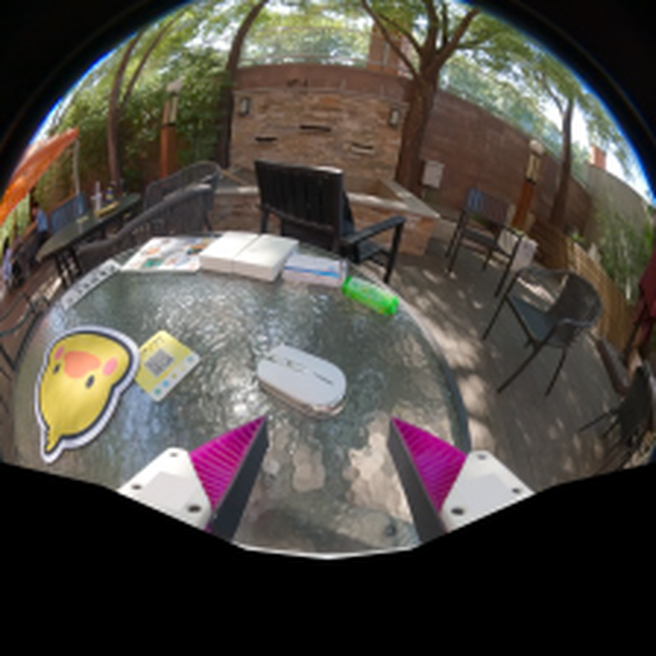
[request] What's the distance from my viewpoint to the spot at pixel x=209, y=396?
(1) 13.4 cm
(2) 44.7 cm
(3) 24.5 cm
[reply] 3
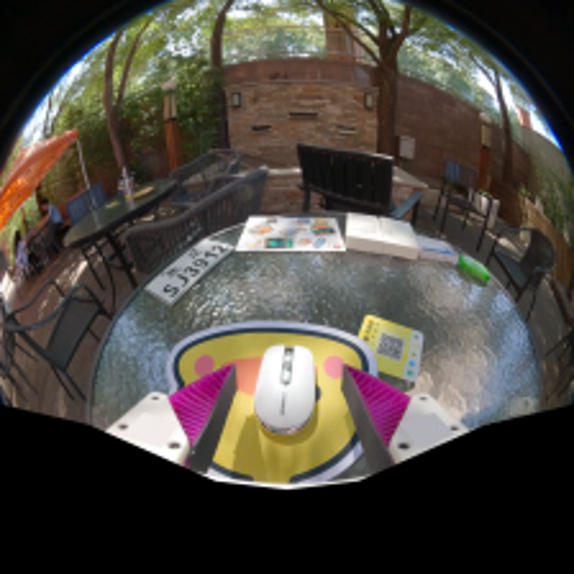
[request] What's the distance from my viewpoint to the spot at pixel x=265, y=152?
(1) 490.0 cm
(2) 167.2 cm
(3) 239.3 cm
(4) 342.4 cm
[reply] 4
